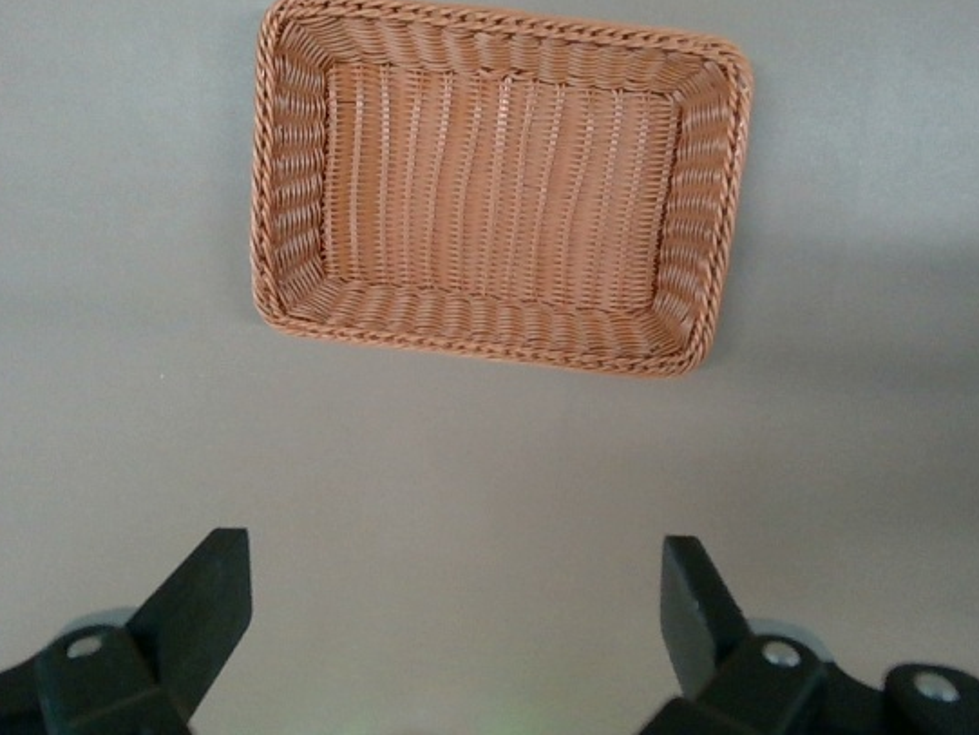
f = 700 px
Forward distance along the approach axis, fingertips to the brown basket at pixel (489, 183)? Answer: 40.4 cm
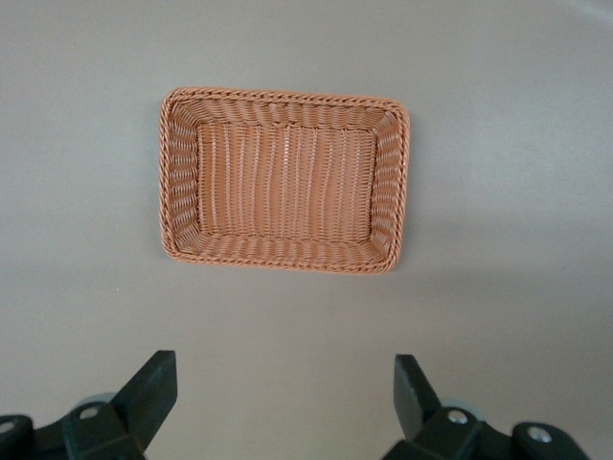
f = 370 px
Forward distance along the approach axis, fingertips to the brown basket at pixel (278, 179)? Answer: 42.3 cm
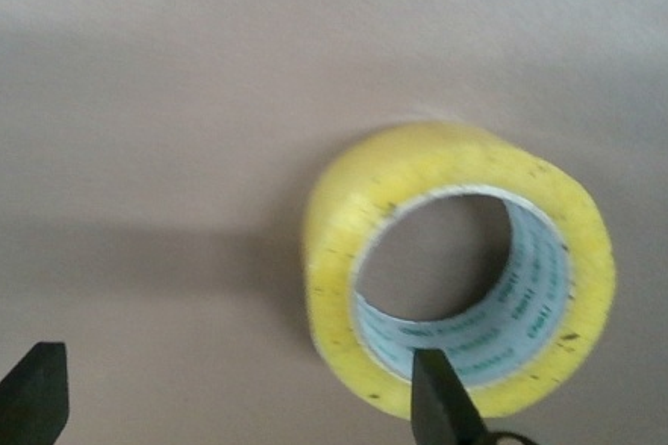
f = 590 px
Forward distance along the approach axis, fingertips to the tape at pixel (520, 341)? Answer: 5.9 cm
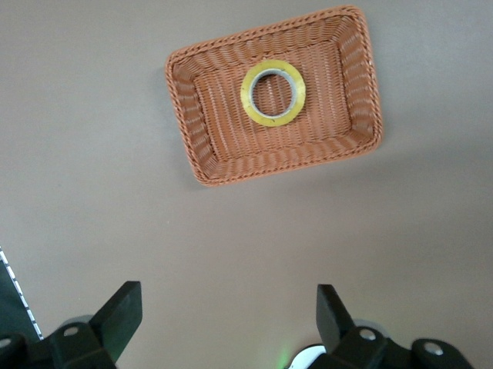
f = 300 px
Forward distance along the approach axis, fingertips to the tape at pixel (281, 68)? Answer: 36.1 cm
